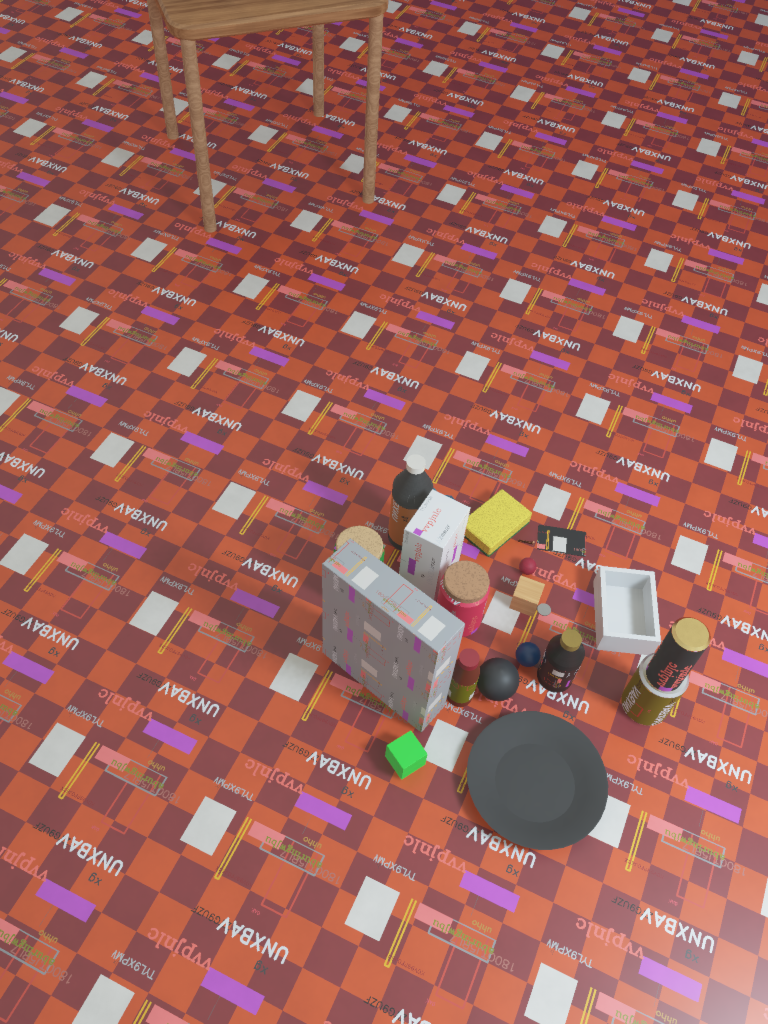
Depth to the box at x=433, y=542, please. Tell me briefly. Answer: 4.6 ft from the camera.
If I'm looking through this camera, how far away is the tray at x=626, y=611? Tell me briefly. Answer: That's 5.0 ft.
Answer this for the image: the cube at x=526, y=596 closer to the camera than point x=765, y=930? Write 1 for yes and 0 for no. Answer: 0
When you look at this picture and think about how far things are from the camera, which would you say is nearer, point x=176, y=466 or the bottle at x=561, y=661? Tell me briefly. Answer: The bottle at x=561, y=661, it seems.
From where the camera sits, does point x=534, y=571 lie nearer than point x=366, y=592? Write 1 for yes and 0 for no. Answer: 0
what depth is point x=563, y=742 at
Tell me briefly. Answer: Looks like 4.6 ft.
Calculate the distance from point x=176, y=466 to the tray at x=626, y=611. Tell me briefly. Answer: Around 2.7 ft.
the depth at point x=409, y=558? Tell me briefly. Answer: Its depth is about 4.8 ft.
